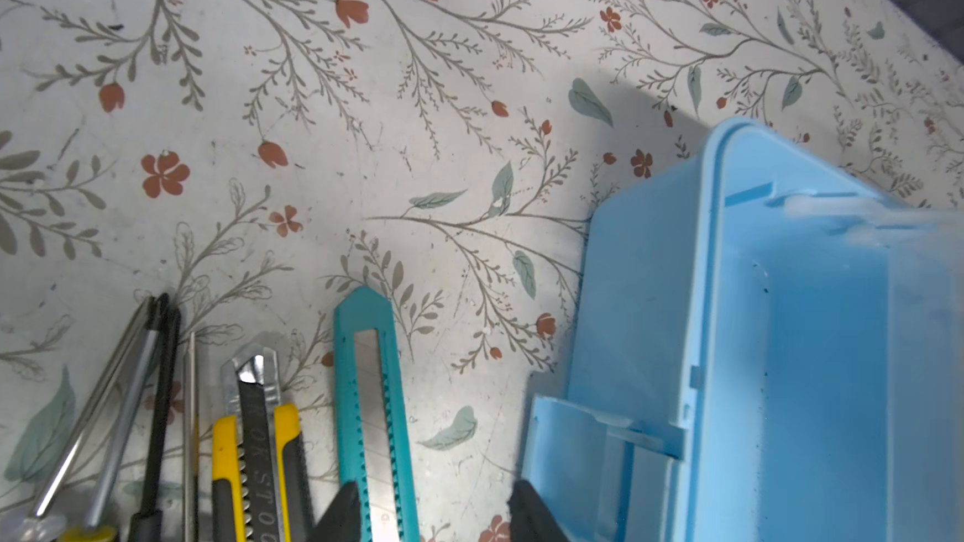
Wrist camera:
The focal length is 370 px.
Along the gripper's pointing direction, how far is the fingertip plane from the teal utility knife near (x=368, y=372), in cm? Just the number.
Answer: 6.5
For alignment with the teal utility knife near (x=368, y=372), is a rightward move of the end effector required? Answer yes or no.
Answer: no
